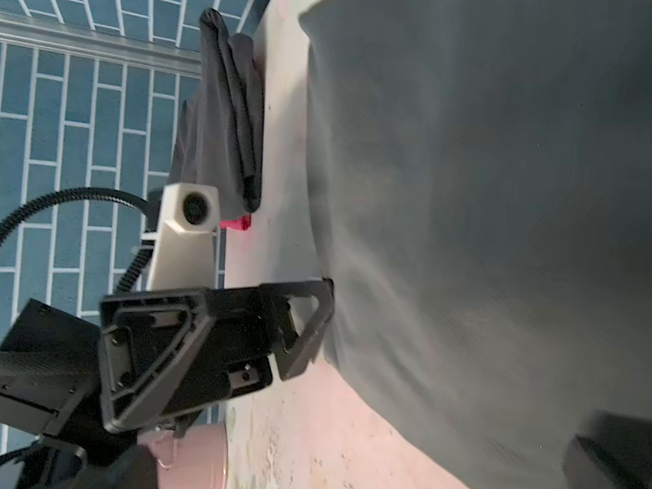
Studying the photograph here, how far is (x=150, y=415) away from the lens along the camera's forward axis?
0.754 feet

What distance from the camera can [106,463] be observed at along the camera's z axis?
0.317 m

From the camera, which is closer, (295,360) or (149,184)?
(295,360)

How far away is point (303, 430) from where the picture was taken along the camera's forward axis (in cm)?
34.1

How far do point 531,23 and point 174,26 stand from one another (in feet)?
2.245

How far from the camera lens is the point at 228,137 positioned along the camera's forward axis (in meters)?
0.496

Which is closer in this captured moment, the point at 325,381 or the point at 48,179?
the point at 325,381

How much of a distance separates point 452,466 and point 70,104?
762mm

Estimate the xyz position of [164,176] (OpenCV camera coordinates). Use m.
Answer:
(-0.275, -0.112, 0.756)

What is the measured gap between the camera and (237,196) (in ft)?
1.624

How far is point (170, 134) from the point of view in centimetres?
75.8

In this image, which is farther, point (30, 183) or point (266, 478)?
point (30, 183)

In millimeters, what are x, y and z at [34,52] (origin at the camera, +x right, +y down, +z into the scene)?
(-454, -283, 686)

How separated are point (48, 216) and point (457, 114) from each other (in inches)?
29.11

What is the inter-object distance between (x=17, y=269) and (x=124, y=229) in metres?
0.153

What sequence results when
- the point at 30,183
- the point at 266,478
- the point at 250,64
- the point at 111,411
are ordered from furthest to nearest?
the point at 30,183
the point at 250,64
the point at 266,478
the point at 111,411

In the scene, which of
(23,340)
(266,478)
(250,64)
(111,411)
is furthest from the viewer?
(250,64)

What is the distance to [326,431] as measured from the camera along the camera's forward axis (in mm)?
296

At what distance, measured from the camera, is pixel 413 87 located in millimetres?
148

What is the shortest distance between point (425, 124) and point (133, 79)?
73.1cm

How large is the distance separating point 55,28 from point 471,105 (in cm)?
77.2

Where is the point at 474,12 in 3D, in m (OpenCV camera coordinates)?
(0.044, -0.064, 0.120)

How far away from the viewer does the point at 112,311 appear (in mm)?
232
